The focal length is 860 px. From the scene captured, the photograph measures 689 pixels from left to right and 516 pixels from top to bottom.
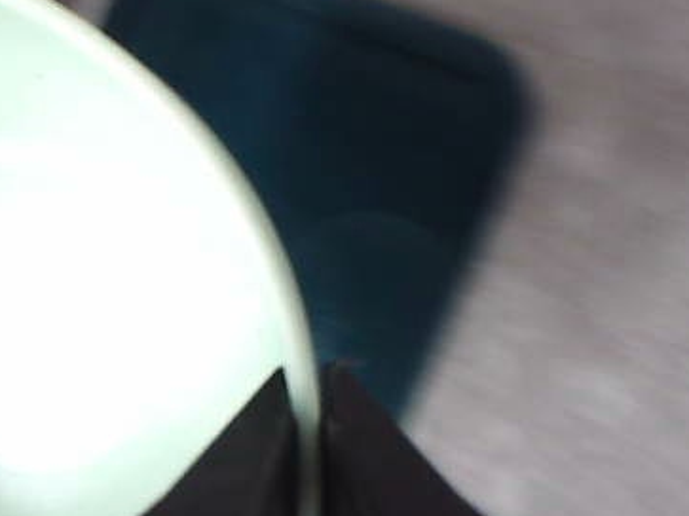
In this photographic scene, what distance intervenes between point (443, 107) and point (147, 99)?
7.73 inches

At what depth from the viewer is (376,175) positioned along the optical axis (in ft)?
0.95

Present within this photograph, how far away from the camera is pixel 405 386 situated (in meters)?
0.28

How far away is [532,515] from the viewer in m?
0.28

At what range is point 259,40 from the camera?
11.85 inches

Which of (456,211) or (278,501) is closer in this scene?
(278,501)

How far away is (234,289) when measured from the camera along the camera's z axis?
0.14 m

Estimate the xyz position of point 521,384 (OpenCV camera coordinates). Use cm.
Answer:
(5.6, 4.0, 28.2)

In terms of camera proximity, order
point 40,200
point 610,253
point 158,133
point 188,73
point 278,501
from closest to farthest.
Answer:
point 278,501
point 158,133
point 40,200
point 610,253
point 188,73

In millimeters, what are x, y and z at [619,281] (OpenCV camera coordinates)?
(87, 7, 277)

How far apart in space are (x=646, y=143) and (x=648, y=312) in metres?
0.05

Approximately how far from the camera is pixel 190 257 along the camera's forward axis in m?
0.14

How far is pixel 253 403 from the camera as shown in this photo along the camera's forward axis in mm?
112

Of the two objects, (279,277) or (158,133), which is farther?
(158,133)

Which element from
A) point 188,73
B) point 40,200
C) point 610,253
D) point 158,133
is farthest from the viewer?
point 188,73

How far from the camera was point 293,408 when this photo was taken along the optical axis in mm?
111

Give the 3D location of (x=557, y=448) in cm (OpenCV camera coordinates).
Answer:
(6.6, 5.9, 27.9)

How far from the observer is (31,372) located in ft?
0.53

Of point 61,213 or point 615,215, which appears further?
point 615,215

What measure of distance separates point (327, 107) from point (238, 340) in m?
0.17

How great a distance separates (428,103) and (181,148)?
0.647 ft

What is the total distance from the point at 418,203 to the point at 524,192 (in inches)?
1.37
